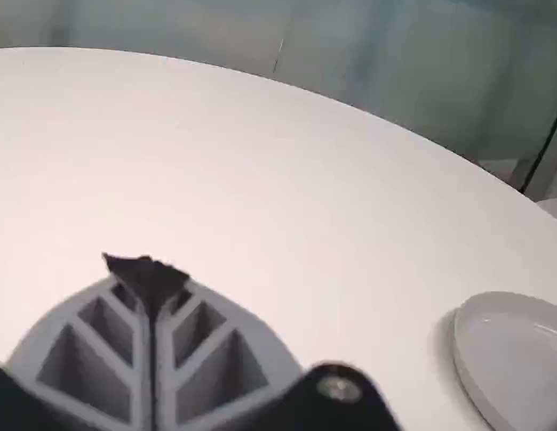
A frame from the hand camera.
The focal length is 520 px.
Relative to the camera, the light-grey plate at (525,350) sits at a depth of 44.5 centimeters.
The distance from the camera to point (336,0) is 110.0 centimeters.
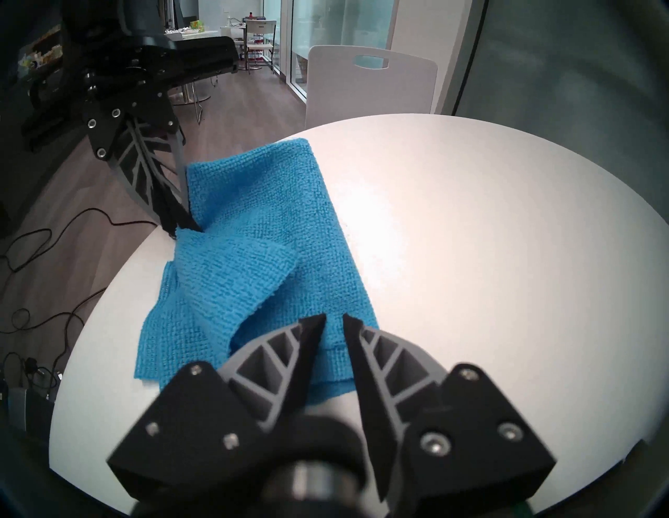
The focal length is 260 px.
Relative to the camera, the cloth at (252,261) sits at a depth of 12.7 centimeters.
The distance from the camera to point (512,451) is 4.0 centimeters.
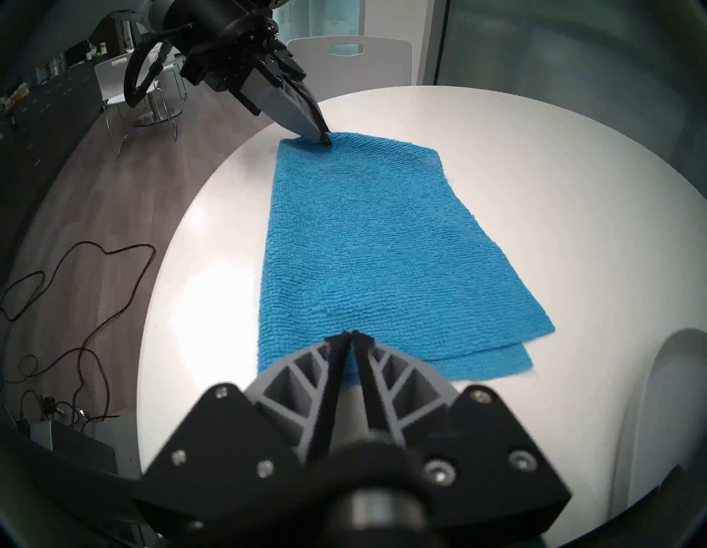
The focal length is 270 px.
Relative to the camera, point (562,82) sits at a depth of 64.2 centimeters.
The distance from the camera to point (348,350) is 11.4 centimeters.
